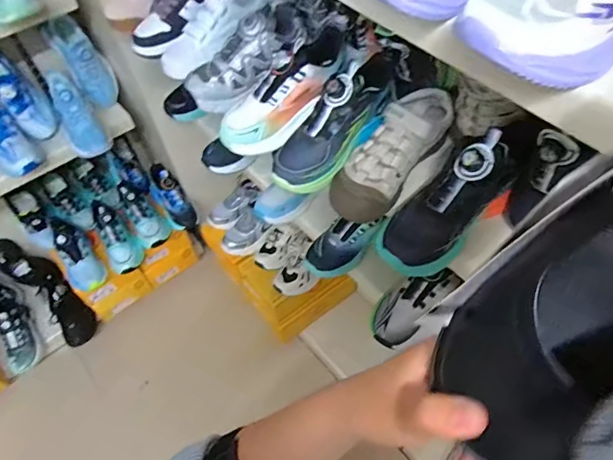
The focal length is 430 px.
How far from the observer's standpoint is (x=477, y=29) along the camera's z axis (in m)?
0.305

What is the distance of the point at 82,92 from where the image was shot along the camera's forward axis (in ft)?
3.750

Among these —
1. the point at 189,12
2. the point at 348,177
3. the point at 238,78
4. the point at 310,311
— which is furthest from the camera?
the point at 310,311

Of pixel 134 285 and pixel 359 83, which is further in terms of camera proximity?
pixel 134 285

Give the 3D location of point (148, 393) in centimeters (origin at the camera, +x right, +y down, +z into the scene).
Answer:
(-65.5, 68.7, 176.2)

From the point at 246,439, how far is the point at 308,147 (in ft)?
1.417

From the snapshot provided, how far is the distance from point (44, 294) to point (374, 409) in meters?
1.545

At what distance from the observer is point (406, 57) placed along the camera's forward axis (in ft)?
2.051

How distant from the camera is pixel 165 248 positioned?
57.91 inches

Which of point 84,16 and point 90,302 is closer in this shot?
point 84,16

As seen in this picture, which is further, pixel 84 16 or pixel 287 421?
pixel 84 16

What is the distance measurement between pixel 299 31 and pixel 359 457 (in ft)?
3.558

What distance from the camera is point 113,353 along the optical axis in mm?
1649

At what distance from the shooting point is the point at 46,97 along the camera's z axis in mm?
1138

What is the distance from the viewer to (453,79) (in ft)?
2.086

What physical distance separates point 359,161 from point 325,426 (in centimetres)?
41.3

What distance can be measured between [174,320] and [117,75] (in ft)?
3.130

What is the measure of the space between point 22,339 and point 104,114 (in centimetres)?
79.2

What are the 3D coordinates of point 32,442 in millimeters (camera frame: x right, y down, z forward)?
(-984, 770, 1530)

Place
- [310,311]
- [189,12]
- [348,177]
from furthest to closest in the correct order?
[310,311]
[189,12]
[348,177]

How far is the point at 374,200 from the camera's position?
590 mm

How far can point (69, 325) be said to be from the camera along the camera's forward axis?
4.802 ft

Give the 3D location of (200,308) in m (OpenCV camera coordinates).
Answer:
(-0.444, 0.335, 1.801)
